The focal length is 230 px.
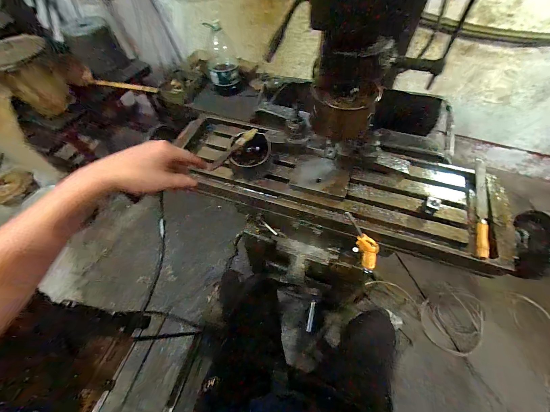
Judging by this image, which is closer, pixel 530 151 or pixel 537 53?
pixel 537 53

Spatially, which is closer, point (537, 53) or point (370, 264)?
point (370, 264)

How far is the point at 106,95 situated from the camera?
1007mm

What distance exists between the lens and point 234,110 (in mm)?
1488

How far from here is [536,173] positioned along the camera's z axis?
59.79 inches

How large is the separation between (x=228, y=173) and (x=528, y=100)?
5.889ft

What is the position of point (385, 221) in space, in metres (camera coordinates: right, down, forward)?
(0.237, 0.033, 0.497)

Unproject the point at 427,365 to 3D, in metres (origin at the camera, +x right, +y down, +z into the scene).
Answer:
(0.693, 0.726, 1.055)

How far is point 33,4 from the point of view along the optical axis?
129.6cm

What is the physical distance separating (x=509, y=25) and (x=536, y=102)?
485mm

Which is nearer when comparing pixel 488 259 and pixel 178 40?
pixel 488 259

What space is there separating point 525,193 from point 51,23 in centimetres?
328.3

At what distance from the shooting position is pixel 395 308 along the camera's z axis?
1.07 meters

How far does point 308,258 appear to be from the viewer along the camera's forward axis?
644mm

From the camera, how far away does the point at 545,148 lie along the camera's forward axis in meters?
1.42

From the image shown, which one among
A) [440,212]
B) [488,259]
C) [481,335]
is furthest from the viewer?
[481,335]

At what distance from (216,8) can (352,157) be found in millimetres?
1577

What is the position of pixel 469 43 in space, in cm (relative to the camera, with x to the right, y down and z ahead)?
(100.0, -84.0, 119.2)

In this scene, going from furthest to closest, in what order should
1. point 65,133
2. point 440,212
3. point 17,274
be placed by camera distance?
point 65,133, point 440,212, point 17,274

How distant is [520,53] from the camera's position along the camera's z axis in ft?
3.67

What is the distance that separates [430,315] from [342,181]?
43.59 inches

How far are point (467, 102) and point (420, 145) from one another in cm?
122.5

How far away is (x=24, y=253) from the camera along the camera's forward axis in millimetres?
234
